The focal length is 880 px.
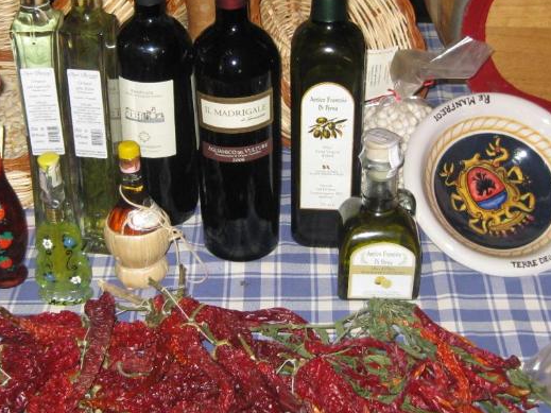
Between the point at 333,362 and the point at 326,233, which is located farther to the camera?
the point at 326,233

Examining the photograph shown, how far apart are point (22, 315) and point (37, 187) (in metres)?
0.18

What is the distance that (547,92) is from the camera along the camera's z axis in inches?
62.1

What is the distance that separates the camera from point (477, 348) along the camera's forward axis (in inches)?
43.3

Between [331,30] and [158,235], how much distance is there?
355mm

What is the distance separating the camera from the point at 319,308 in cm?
121

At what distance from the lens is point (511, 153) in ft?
4.34

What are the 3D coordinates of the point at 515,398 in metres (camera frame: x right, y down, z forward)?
(0.28, 0.23, 1.06)

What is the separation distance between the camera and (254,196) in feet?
4.03

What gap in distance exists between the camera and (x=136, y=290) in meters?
1.24

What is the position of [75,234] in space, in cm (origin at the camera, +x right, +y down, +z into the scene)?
(-27, 4, 116)

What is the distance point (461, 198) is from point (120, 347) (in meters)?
0.56

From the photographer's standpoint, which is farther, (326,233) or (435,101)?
(435,101)

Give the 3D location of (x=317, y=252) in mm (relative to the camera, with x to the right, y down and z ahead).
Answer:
(63, 68, 1314)

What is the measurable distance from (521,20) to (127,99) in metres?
0.72

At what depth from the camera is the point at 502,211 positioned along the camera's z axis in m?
1.31

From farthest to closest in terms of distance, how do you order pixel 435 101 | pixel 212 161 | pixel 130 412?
pixel 435 101
pixel 212 161
pixel 130 412

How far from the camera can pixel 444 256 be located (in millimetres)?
1308

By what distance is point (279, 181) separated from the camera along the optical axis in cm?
129

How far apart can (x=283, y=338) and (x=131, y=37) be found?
0.44m

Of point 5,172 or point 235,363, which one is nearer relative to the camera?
point 235,363

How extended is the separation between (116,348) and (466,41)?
779mm

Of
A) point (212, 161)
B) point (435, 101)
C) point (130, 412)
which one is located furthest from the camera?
point (435, 101)
